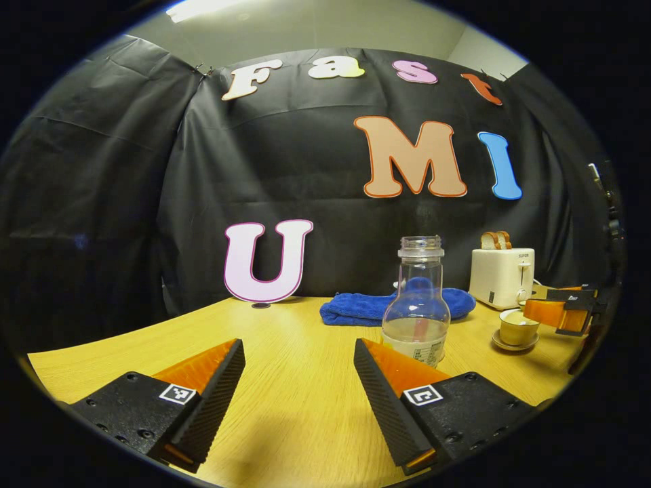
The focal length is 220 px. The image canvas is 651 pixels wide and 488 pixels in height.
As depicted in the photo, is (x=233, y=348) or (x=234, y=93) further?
(x=234, y=93)

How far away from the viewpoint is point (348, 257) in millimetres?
669

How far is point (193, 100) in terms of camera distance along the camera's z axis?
27.70 inches

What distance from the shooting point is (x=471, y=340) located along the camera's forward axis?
25.3 centimetres

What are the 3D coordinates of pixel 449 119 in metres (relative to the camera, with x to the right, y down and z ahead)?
(0.484, -0.526, 0.588)

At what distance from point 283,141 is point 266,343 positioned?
69.3 centimetres

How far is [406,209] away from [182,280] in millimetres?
865

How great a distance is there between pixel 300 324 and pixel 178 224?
0.645m

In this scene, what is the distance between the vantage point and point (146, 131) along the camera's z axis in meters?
0.544

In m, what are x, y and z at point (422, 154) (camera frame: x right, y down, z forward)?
(0.330, -0.333, 0.616)

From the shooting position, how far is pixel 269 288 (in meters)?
0.620

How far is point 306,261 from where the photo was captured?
0.684 m

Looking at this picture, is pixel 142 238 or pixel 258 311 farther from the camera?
pixel 142 238

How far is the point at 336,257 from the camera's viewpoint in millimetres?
673

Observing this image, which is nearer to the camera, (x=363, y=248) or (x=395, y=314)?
(x=395, y=314)

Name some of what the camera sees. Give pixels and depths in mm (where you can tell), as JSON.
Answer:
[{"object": "counter", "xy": [289, 339], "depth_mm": 347}, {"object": "water bottle", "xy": [416, 305]}]

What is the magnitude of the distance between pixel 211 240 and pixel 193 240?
81 mm

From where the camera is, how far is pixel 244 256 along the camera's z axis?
65.4cm
